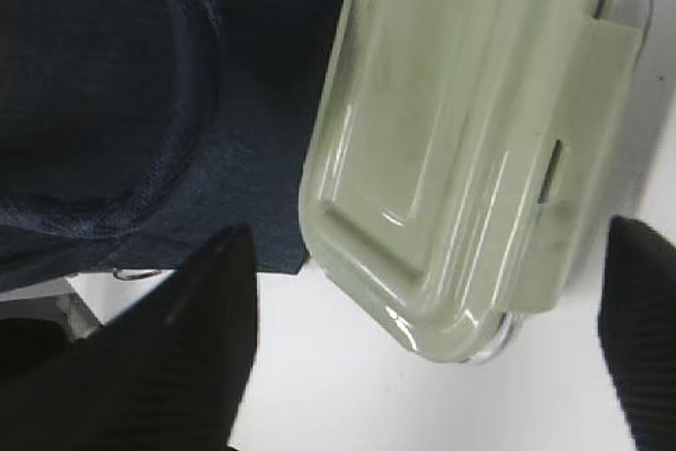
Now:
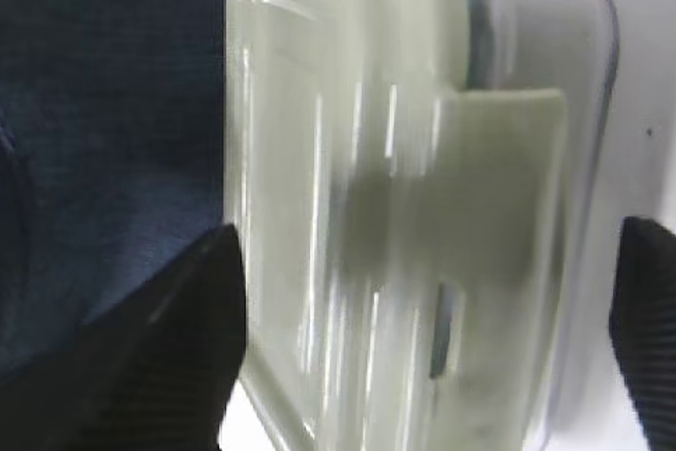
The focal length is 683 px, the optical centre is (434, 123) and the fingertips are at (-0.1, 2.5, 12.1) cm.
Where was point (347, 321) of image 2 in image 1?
[478, 170]
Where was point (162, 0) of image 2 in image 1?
out of view
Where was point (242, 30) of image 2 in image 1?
out of view
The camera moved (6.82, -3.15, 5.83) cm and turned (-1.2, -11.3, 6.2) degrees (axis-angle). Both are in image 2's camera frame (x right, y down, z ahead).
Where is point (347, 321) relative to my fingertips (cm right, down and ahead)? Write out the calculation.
In image 1: (478, 170)
Lens distortion: small
Without the rotation = (478, 170) rotated by (1.2, 11.3, -6.2) degrees = (621, 144)
Shift in x = 621 - 347 = 274 px
Pixels from centre = 621 - 434 = 187 px
Depth = (focal length · move right - pixels from centre · move ahead) / shift = (683 · 6.82 - 187 · 5.83) / 274 = (4658.06 - 1090.21) / 274 = 3567.85 / 274 = 13.0 cm
Right of the camera = (x - centre x) · depth / focal length = (347 - 434) · 13.0 / 683 = -1.7 cm
Down from the camera = (y - centre y) · depth / focal length = (321 - 123) · 13.0 / 683 = 3.8 cm
Offset = (right, down, depth) - fingertips = (-1.7, 3.8, 13.0) - (-0.1, 2.5, 12.1) = (-1.6, 1.3, 0.9) cm
Between the fingers? maybe
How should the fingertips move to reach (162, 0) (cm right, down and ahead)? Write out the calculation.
In image 1: out of view, so can't triangulate
Estimated depth ≈ 21.6 cm
Right of the camera = (x - centre x) · depth / focal length = (162 - 434) · 21.6 / 683 = -8.6 cm
Down from the camera = (y - centre y) · depth / focal length = (0 - 123) · 21.6 / 683 = -3.9 cm
Offset = (right, down, depth) - fingertips = (-8.6, -3.9, 21.6) - (-0.1, 2.5, 12.1) = (-8.5, -6.4, 9.5) cm
Between the fingers? no
